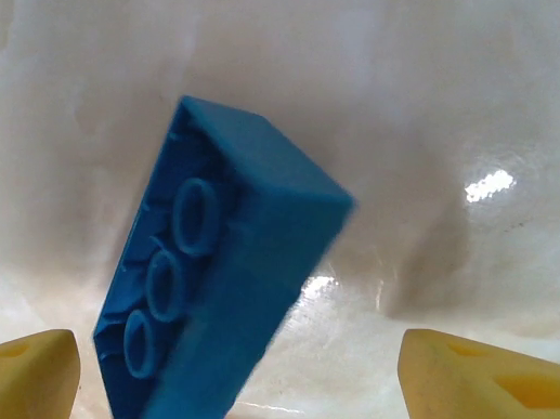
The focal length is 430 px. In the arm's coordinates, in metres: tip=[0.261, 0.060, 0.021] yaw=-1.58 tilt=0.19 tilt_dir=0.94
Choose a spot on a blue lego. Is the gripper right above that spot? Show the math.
Blue lego: at (216, 283)
Spot straight below the gripper: (239, 350)
Error right in the picture ≈ 0.000 m
Error up in the picture ≈ 0.030 m
Picture right, in the arm's axes = (cos(yaw), sin(yaw)) = (cos(-1.58), sin(-1.58)) = (-0.009, -1.000)
Picture up, in the arm's axes = (-sin(yaw), cos(yaw)) = (1.000, -0.009)
Move = error right × picture right + error up × picture up = 0.000 × (-0.009, -1.000) + 0.030 × (1.000, -0.009) = (0.030, 0.000) m
New position = tip + move = (0.261, 0.060) + (0.030, 0.000) = (0.291, 0.060) m
Distance to move = √(0.030² + 0.000²) = 0.030 m
Lined up (within 0.02 m)? 0.030 ≥ 0.02, so no
